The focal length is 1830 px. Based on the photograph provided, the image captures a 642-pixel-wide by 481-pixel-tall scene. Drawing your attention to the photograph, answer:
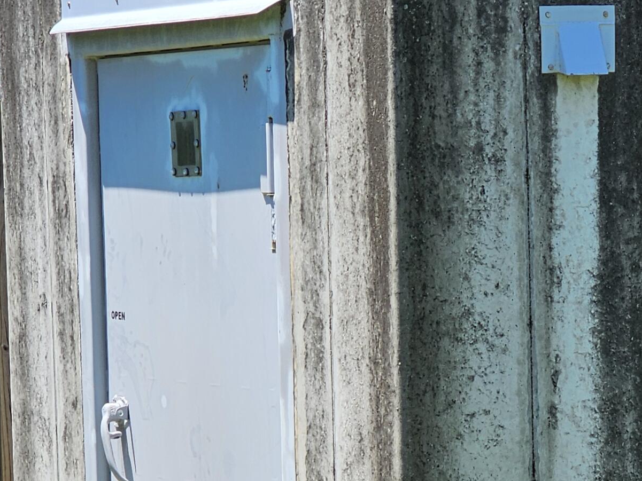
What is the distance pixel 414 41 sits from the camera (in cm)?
460

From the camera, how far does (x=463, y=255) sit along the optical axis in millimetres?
4654

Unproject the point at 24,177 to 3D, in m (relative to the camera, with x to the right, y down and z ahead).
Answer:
(-0.98, -0.21, 6.26)

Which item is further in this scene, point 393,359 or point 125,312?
point 125,312

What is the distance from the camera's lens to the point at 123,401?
5.80m

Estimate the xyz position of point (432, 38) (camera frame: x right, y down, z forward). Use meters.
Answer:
(0.28, -0.50, 4.61)

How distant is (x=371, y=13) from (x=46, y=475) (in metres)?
2.28

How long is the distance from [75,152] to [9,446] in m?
1.27

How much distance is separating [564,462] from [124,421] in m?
1.62

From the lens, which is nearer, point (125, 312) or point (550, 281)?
point (550, 281)

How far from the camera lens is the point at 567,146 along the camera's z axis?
15.6ft

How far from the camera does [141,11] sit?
18.2ft

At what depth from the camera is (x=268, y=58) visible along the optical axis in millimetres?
5089

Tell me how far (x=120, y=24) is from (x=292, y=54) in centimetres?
81

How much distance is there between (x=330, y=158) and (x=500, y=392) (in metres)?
0.76

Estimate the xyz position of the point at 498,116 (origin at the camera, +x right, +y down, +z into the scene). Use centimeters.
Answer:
(45, -32, 469)

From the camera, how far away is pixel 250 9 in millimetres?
5027

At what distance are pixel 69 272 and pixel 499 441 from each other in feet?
6.18

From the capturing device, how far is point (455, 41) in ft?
15.2

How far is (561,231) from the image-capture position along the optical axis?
15.6 feet

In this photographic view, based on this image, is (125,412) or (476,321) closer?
(476,321)
